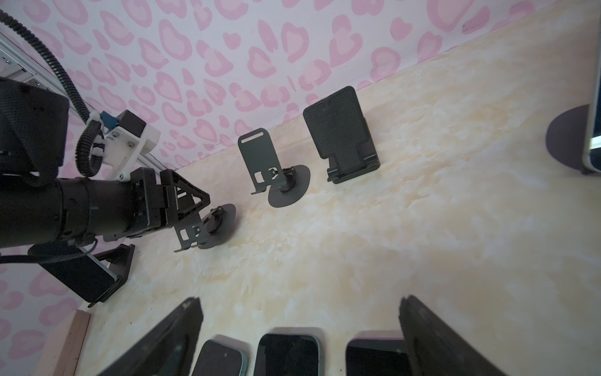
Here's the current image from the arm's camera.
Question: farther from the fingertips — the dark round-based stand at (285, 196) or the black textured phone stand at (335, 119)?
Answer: The dark round-based stand

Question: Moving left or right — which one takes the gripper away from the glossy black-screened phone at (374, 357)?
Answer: Left

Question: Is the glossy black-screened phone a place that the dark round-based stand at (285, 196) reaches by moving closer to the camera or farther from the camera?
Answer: Closer

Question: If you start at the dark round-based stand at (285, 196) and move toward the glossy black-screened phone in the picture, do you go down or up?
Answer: Down

